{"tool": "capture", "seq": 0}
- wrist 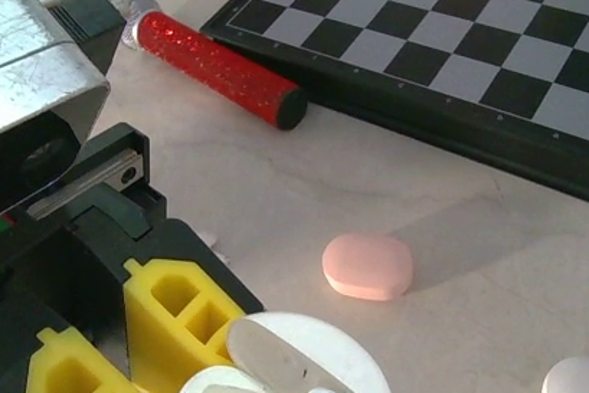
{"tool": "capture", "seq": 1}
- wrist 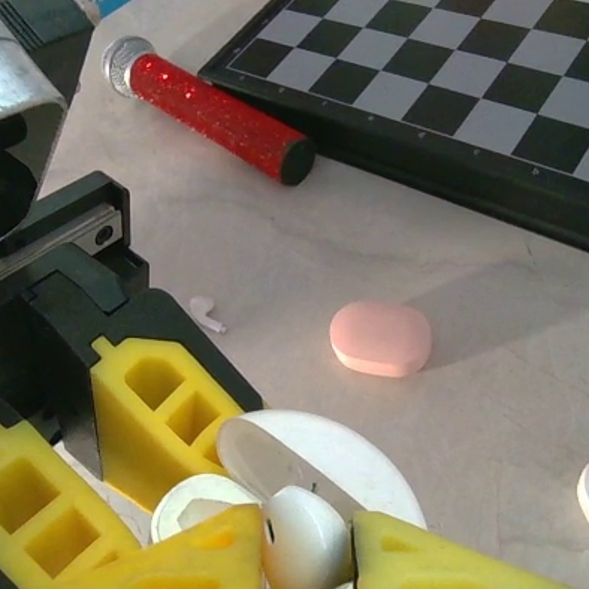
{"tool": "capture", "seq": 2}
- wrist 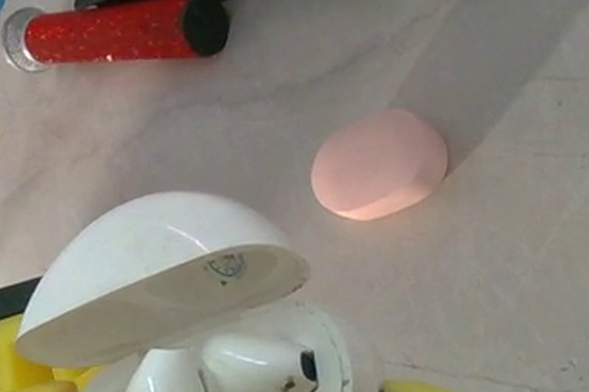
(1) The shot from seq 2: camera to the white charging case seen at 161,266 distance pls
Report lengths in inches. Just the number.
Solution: 3.8
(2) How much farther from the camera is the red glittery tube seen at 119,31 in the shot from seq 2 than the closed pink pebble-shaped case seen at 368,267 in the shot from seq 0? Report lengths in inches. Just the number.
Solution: 3.5
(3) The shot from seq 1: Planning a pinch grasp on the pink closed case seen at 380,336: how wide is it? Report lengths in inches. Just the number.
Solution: 2.3
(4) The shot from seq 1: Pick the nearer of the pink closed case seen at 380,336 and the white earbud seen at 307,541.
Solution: white earbud
